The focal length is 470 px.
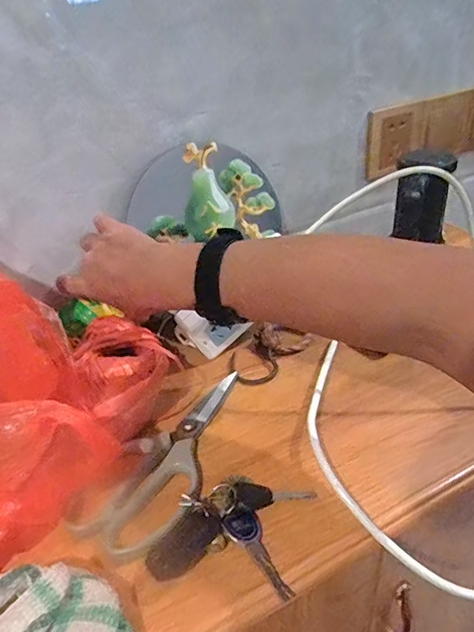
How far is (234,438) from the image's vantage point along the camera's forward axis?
42.8cm

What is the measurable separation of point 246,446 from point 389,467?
12.2cm

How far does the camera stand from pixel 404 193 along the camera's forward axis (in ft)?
1.730

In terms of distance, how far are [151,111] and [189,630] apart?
1.432ft

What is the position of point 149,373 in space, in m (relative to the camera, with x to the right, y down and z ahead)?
(-0.074, 0.048, 0.400)

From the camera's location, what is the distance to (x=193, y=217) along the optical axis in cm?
51.1

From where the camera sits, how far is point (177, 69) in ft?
1.528

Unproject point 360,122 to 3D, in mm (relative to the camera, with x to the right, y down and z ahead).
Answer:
(156, -244, 598)

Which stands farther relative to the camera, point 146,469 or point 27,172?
point 27,172

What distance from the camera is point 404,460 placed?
0.395 meters

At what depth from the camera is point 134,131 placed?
0.462 m

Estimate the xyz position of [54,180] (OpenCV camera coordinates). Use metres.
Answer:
(-0.177, -0.132, 0.461)

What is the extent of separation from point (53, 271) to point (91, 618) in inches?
12.78

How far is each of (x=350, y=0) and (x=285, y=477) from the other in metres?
0.497

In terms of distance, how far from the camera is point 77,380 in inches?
15.01

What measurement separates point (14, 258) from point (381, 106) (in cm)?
47.0

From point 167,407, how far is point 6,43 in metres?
0.342

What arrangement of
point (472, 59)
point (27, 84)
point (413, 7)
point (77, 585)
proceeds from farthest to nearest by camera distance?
1. point (472, 59)
2. point (413, 7)
3. point (27, 84)
4. point (77, 585)

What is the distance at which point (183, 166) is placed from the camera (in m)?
0.493

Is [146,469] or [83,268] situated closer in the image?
[146,469]

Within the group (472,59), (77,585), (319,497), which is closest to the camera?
(77,585)

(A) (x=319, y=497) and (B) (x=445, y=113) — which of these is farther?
(B) (x=445, y=113)

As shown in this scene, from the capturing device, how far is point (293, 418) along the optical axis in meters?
0.440
